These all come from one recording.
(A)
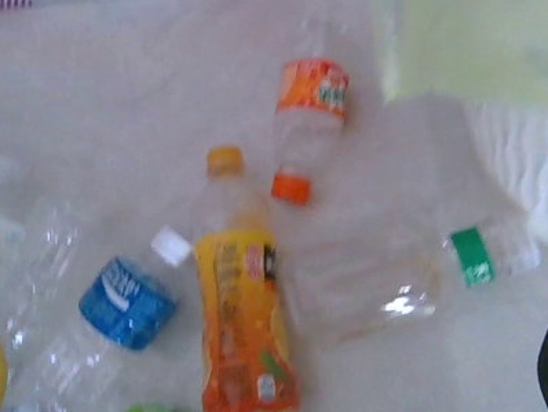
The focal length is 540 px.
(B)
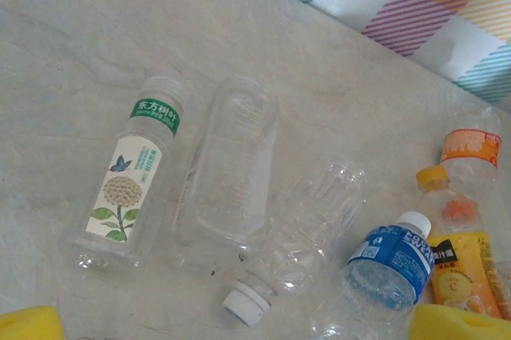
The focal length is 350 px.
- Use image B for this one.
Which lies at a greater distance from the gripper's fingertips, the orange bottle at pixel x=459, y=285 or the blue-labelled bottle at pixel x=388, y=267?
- The orange bottle.
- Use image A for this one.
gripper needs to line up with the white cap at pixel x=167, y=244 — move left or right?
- Left.
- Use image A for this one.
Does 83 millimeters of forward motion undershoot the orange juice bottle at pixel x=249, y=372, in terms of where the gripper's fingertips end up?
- Yes.
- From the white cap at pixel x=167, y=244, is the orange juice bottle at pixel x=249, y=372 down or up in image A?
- Down.
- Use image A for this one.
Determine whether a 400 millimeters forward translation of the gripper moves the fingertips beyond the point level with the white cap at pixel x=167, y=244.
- Yes.
